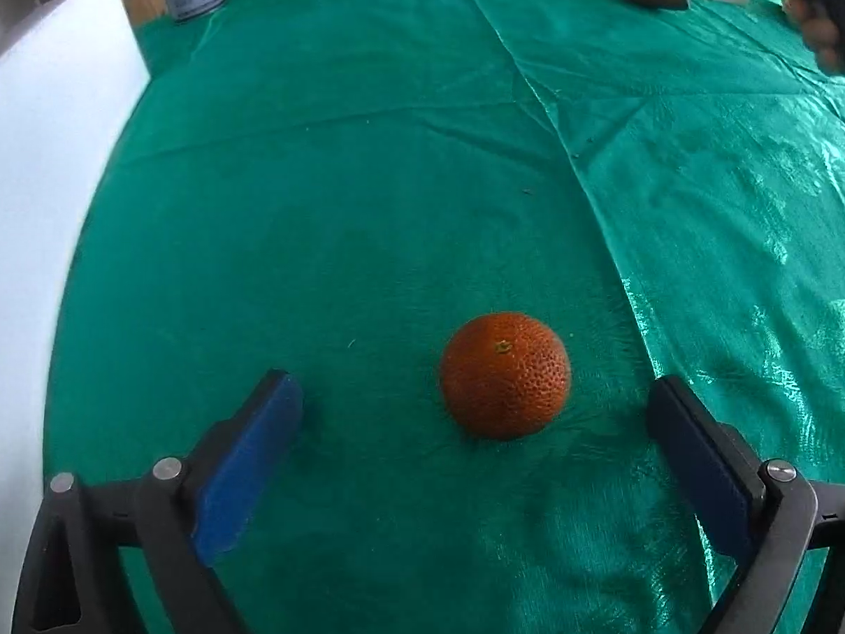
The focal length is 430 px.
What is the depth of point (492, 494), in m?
0.098
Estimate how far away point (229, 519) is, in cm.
6.5
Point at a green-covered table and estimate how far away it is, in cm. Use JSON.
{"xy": [354, 184], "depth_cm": 16.2}
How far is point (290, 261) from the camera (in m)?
0.141
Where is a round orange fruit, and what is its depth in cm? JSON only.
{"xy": [506, 385], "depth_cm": 9.2}
